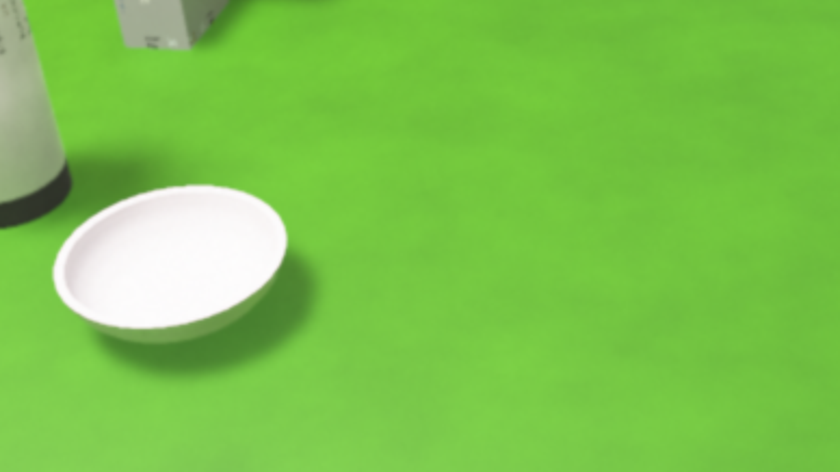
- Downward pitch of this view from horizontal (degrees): 36 deg
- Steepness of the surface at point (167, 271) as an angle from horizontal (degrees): 1 deg
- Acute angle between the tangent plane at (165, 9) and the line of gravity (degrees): 0 deg
